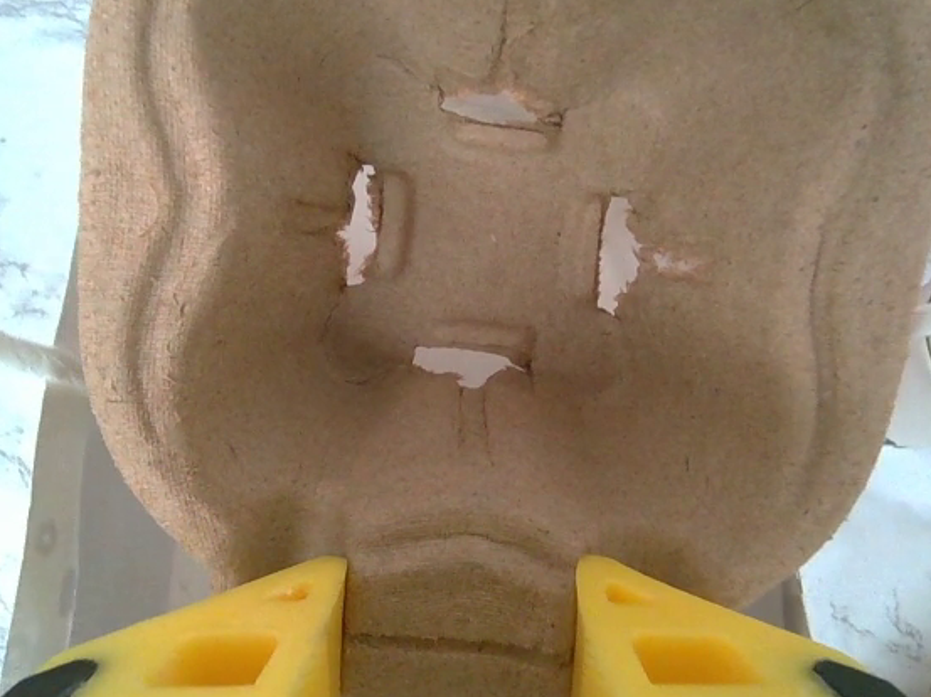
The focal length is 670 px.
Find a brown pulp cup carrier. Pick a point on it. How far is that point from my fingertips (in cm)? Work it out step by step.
Where the fingertips would meet: pixel (455, 590), depth ~ 9.3 cm
Brown pulp cup carrier: pixel (743, 85), depth ~ 8.7 cm
Forward = object depth - fingertip depth = 8.7 - 9.3 = -0.6 cm
Right of the fingertips ~ 3.8 cm
Down from the fingertips ~ -6.9 cm
Straight-line distance = sqrt(forward**2 + right**2 + down**2) = sqrt((-0.6)**2 + 3.8**2 + (-6.9)**2) = 7.9 cm
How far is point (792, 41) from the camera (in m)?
0.08
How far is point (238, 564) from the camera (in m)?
0.09
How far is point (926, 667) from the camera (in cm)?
33.1
